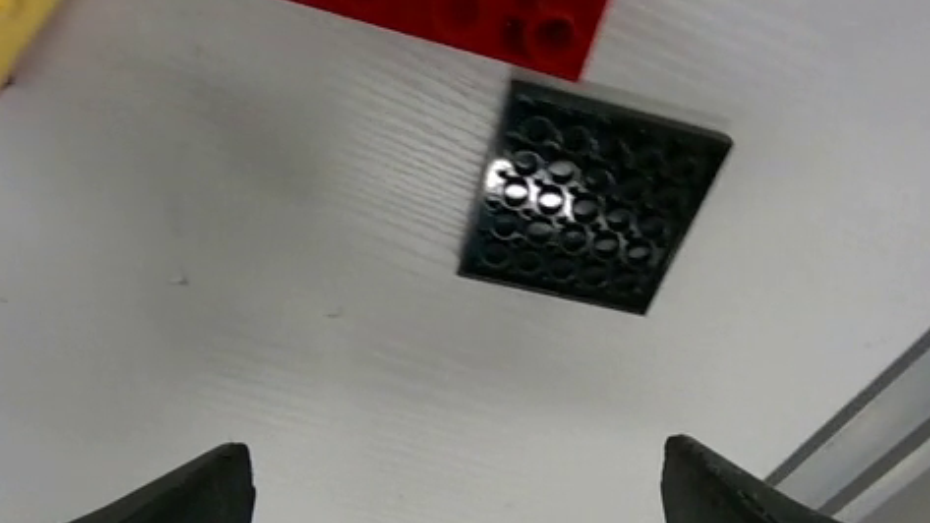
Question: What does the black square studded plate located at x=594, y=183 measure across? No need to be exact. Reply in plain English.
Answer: The true width of the black square studded plate located at x=594, y=183 is 0.05 m.

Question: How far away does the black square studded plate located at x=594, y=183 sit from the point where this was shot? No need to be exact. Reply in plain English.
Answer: Seen from the camera, the black square studded plate located at x=594, y=183 lies at a depth of 0.17 m.

